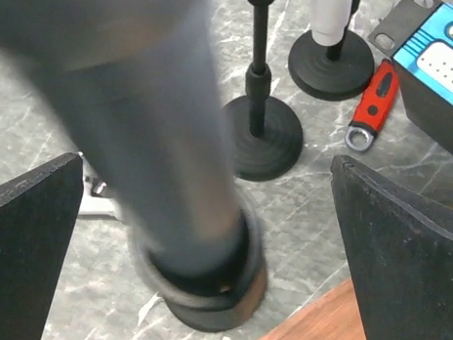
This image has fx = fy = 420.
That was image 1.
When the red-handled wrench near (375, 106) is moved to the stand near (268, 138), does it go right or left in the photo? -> Left
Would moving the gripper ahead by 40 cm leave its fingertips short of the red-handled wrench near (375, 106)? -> No
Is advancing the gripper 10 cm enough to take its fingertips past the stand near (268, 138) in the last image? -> No
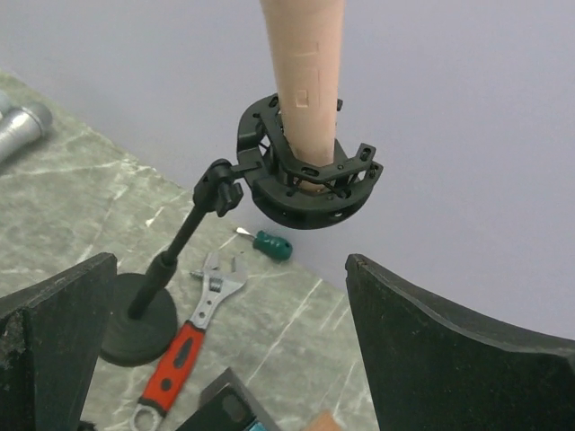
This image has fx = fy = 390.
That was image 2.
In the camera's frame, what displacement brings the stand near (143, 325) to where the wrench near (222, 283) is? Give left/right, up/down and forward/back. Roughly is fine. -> 9 cm right / 3 cm up / 9 cm forward
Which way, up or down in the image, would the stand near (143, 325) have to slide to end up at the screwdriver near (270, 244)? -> Up
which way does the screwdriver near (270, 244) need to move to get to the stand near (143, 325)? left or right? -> Left
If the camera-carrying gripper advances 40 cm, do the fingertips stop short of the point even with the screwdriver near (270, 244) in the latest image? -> No
